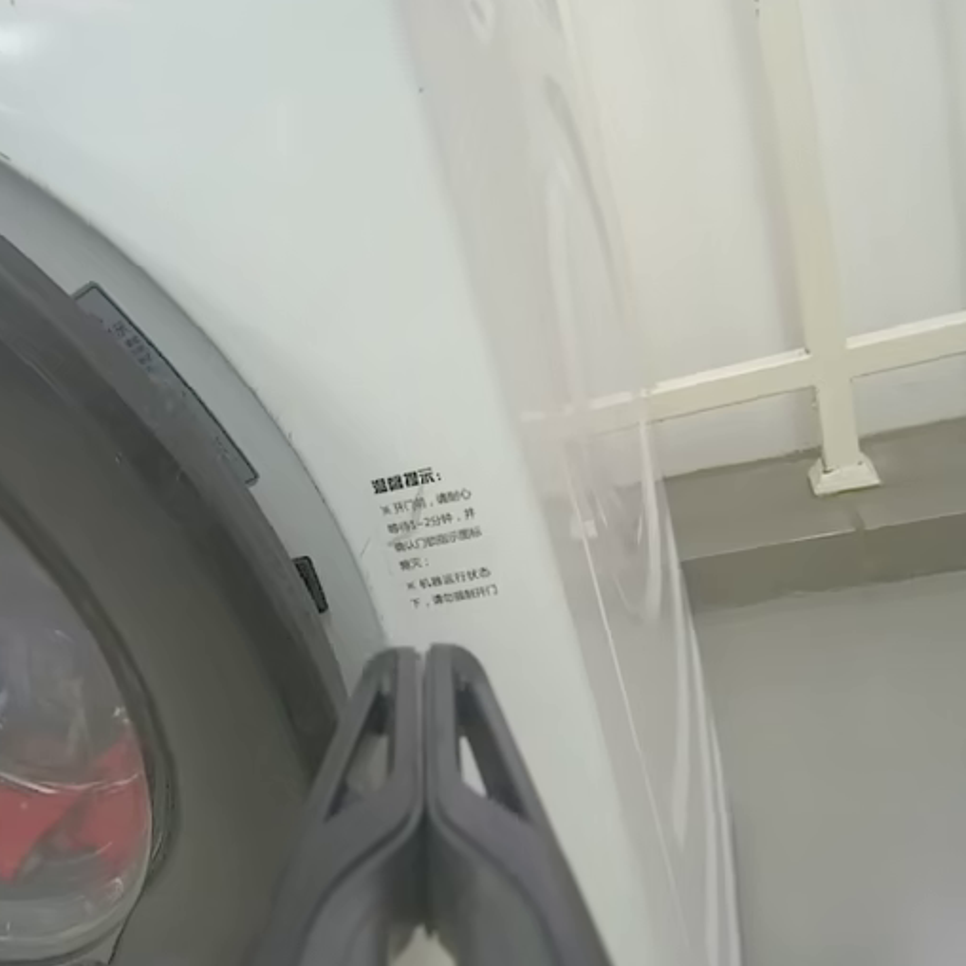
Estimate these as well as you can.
<question>Determine the physical width of the small printed notice @ (x=431, y=520).</question>
<answer>30 mm</answer>
<question>The small printed notice @ (x=431, y=520), length end to end?</question>
<answer>46 mm</answer>
